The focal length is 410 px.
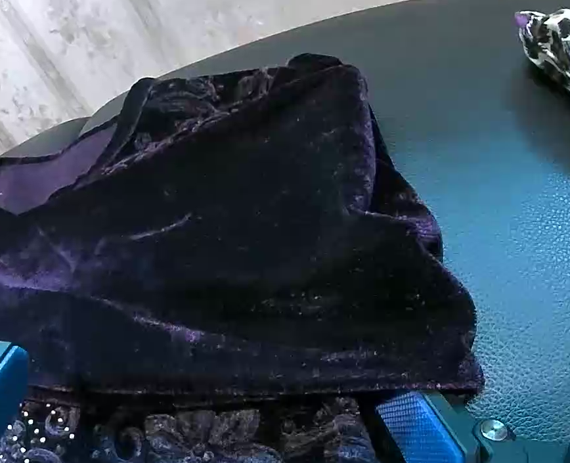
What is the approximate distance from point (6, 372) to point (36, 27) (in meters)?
0.518

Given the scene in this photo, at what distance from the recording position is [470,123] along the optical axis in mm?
178

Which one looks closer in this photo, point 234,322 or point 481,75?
point 234,322

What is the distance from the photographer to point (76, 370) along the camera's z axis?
0.111 m

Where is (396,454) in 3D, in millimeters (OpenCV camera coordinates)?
(32, 58, 92)

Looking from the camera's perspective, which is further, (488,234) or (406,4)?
(406,4)

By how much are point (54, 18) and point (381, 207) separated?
1.643 ft

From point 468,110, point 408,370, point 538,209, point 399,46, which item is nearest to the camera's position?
point 408,370

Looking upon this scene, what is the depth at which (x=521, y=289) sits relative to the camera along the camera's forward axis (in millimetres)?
122

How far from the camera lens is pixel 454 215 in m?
0.150

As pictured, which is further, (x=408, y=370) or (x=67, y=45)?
(x=67, y=45)

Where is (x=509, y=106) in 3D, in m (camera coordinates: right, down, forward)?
(0.118, -0.061, 0.177)

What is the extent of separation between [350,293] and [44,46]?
53.9cm

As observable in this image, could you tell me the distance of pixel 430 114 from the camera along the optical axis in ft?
0.627

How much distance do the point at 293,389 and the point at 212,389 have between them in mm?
22

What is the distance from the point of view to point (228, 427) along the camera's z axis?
102 millimetres

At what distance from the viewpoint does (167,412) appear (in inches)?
4.21

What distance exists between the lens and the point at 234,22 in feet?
1.430

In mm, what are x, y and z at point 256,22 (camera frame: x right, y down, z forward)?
(-24, -250, 438)

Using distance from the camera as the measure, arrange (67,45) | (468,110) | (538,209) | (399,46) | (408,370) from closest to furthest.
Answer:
(408,370) < (538,209) < (468,110) < (399,46) < (67,45)

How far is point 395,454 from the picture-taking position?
0.303 feet

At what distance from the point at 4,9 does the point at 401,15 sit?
0.489m
